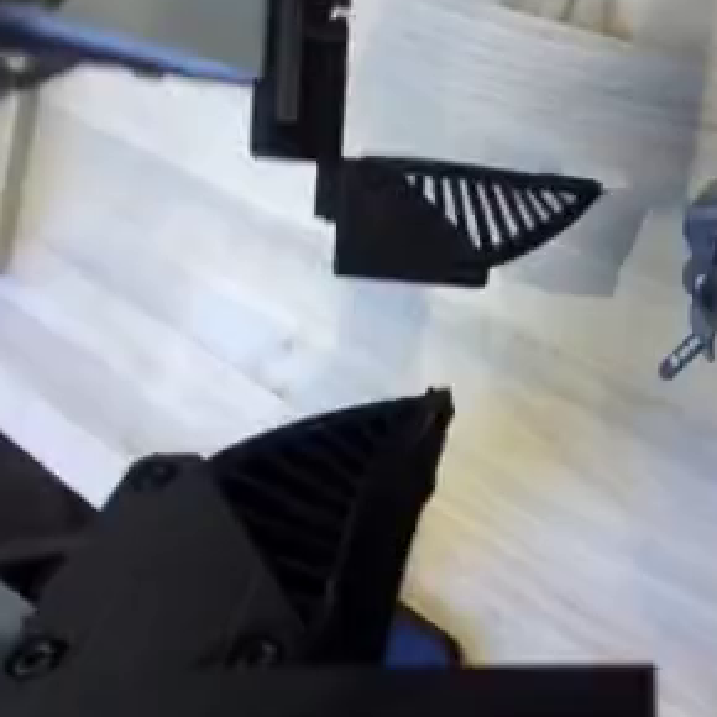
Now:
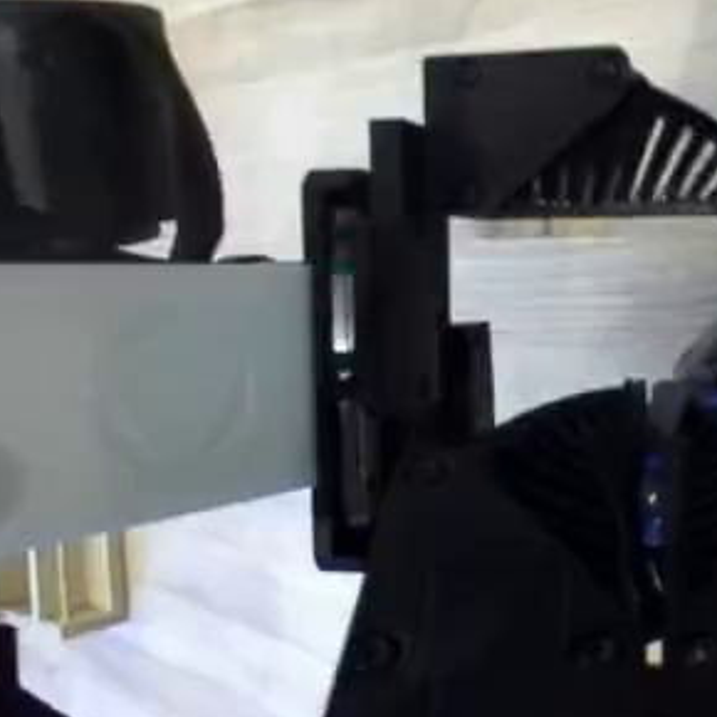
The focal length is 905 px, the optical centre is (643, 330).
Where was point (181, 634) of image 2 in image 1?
[64, 301]
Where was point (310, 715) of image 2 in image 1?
[187, 406]
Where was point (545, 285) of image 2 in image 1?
[546, 66]
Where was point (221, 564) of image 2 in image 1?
[126, 245]
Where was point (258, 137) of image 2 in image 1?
out of view
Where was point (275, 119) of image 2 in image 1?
out of view
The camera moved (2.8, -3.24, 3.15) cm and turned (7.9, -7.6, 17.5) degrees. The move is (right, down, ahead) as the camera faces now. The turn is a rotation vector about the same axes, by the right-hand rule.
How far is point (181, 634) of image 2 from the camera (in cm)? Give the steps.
In image 1: (64, 301)
Lens distortion: small
Without the rotation = (64, 301) rotated by (-7.9, 7.6, -17.5) degrees = (246, 571)
Disparity in x = 246 - 181 = 65 px
Pixels from centre = 246 - 643 = -397 px
Depth = (focal length * move right - pixels from centre * move ahead) / disparity = (905 * 2.8 - (-397) * 3.15) / 65 = (2534 - (-1250.55)) / 65 = 3784.55 / 65 = 58.2 cm
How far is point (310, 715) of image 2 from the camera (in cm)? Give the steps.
In image 1: (187, 406)
Lens distortion: small
Without the rotation = (187, 406) rotated by (-7.9, 7.6, -17.5) degrees = (377, 639)
Disparity in y = 639 - 715 = -76 px
Pixels from centre = 639 - 330 = 309 px
Depth = (focal length * move down - pixels from centre * move ahead) / disparity = (905 * (-3.24) - 309 * 3.15) / (-76) = (-2932.2 - 973.35) / (-76) = -3905.55 / (-76) = 51.4 cm
